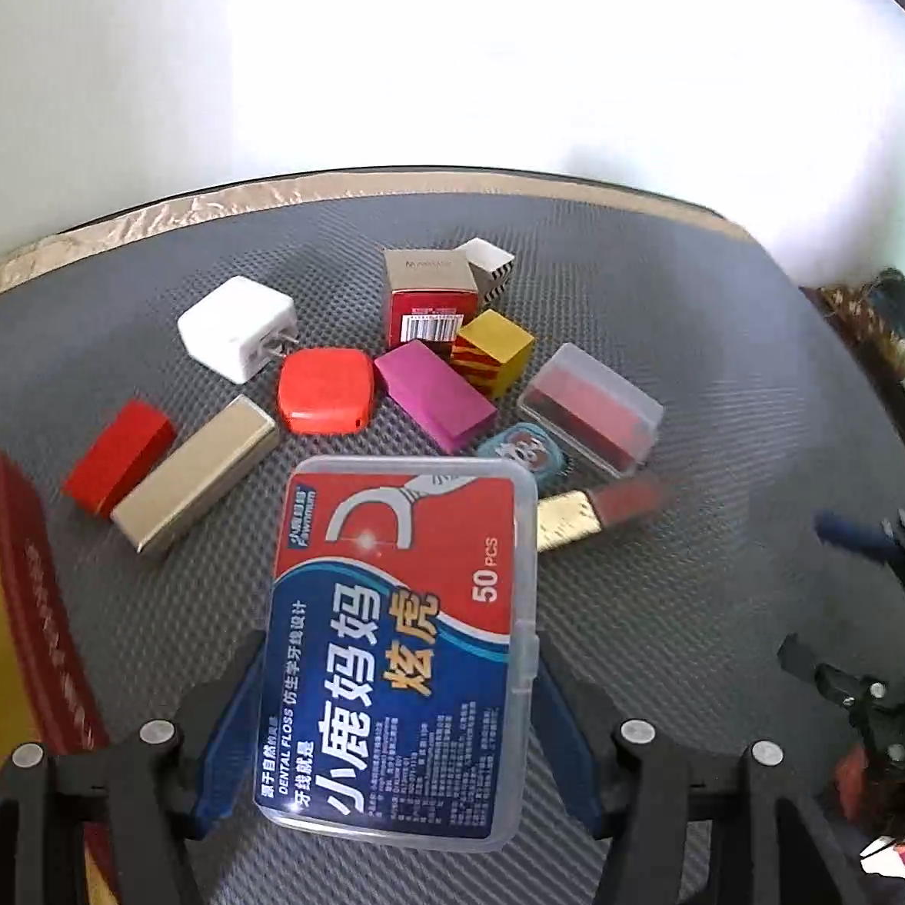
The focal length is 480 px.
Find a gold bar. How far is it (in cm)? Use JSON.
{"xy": [197, 477], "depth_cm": 17.9}
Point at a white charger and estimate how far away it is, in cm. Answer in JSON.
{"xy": [240, 338], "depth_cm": 20.0}
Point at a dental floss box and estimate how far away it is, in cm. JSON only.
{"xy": [405, 657], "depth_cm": 9.7}
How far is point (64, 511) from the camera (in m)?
0.181
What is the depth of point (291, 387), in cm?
20.2
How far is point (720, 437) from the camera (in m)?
0.233
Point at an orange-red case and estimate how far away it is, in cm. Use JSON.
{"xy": [328, 392], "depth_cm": 20.3}
